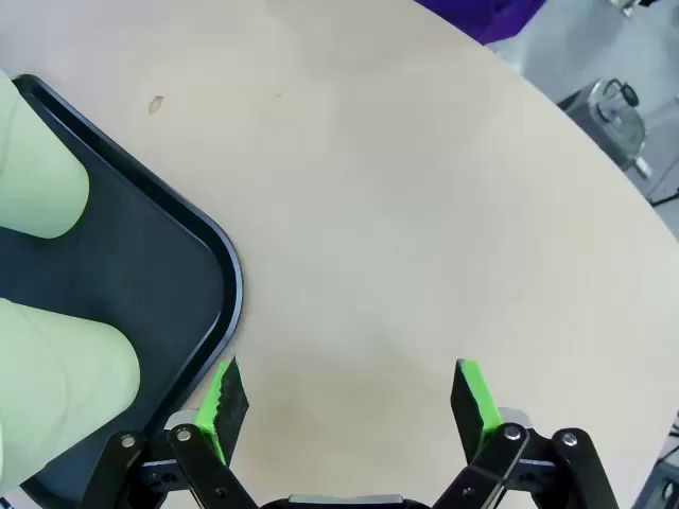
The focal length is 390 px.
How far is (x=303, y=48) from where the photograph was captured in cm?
28.0

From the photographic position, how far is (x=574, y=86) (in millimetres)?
1286

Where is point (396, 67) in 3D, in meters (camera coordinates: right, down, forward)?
(0.043, -0.163, 0.288)

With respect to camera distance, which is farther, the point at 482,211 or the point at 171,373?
the point at 482,211

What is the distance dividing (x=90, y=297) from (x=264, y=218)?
137 millimetres

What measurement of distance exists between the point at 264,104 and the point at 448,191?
152 millimetres

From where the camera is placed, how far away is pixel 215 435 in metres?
0.095

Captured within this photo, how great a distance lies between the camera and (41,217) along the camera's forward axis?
0.635ft

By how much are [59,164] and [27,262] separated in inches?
3.63

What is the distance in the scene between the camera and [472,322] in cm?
26.3

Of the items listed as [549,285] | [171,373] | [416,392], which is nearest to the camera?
[171,373]

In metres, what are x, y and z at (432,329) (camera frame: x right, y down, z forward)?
(0.061, 0.045, 0.258)

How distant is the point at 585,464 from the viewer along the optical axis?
0.072 metres

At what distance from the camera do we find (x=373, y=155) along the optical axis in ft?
0.893

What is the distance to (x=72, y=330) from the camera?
156 mm

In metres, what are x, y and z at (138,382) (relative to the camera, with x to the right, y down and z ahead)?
(-0.135, 0.078, 0.221)

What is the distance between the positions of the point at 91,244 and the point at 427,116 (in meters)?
0.270

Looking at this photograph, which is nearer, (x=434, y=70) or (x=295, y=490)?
(x=295, y=490)

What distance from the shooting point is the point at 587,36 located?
1383mm

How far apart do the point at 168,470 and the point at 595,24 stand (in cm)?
231.6

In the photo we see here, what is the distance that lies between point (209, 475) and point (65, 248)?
0.782ft

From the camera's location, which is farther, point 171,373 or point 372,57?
point 372,57

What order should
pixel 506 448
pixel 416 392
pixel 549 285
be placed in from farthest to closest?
1. pixel 549 285
2. pixel 416 392
3. pixel 506 448
